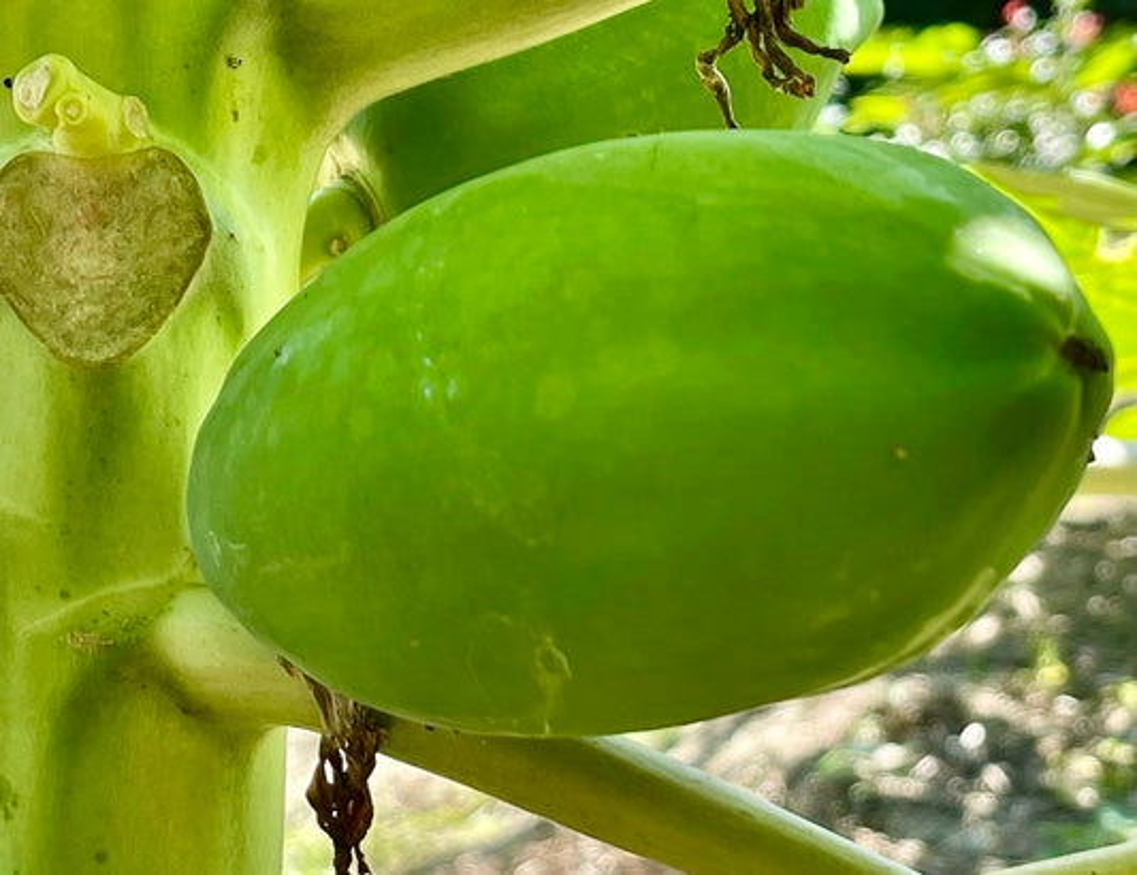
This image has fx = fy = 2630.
[request] Depth of the unripe papaya seen at (651, 434) from the viewer in cm? A rough figure will do. Number only.
[reply] 50
[request] Depth of the spot at pixel (783, 255) from the viewer in cm? A rough figure will do. Number only.
[reply] 51
[request] Depth of the spot at pixel (86, 267) from the viewer in cm? A rough figure will do. Number only.
[reply] 62
[request] Depth of the spot at pixel (645, 696) from the viewer in cm? A rough figure will do. Number only.
[reply] 51
[request] Depth of the spot at pixel (805, 329) from the viewer in cm? A rough figure will do. Number only.
[reply] 50
[request] Please estimate how far the unripe papaya seen at (651, 434) lies from the spot at pixel (805, 329). I need it in cm. A rough figure will do. Number only.
[reply] 4
